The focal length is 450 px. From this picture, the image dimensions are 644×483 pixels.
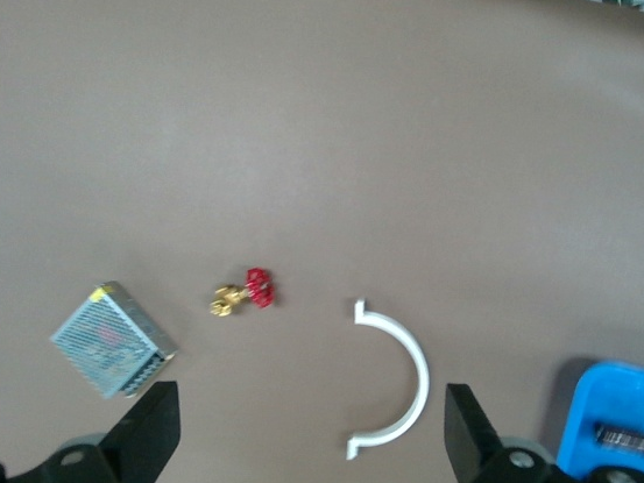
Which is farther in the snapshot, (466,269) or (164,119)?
(164,119)

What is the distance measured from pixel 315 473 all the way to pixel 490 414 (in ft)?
0.789

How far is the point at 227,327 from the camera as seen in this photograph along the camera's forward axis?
0.602 metres

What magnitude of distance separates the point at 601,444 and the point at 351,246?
0.382 meters

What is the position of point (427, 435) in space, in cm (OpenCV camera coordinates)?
(13.6, 24.8, 57.0)

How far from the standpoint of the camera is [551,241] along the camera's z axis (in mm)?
538

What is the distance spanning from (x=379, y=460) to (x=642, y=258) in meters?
0.411

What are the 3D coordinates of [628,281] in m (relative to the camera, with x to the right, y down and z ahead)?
(0.371, 0.048, 0.528)

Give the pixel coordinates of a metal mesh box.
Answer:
(110, 341)

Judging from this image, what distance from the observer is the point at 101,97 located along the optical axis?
612 millimetres

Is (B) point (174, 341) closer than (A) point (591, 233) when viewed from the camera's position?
No

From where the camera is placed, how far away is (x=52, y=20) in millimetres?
618

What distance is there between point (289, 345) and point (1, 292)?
41.4cm

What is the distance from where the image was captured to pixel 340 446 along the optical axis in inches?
23.13

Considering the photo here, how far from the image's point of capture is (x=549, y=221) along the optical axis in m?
0.538

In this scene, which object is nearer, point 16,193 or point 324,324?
point 324,324

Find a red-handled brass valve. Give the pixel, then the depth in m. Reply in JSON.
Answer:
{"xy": [255, 289], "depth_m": 0.547}

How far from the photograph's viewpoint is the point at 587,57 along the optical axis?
1.713 ft

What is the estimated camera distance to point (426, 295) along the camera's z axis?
563mm
